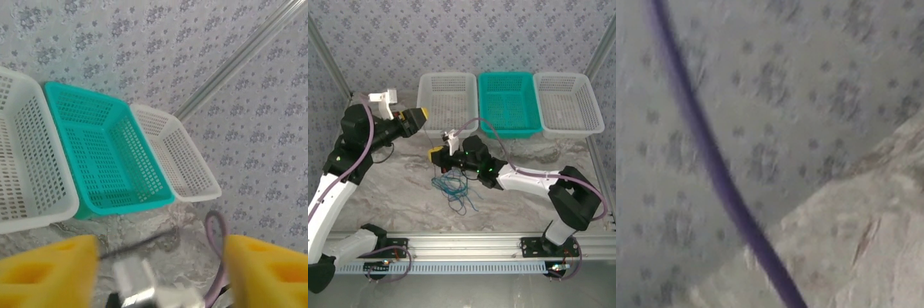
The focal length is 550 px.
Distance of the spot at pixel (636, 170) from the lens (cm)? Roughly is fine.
57 centimetres
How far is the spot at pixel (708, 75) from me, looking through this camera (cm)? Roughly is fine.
57 centimetres
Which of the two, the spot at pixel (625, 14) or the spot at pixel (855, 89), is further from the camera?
the spot at pixel (855, 89)
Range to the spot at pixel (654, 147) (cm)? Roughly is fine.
57 centimetres
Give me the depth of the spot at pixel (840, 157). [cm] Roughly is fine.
64 centimetres
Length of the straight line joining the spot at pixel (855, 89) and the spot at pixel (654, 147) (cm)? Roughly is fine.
22 centimetres
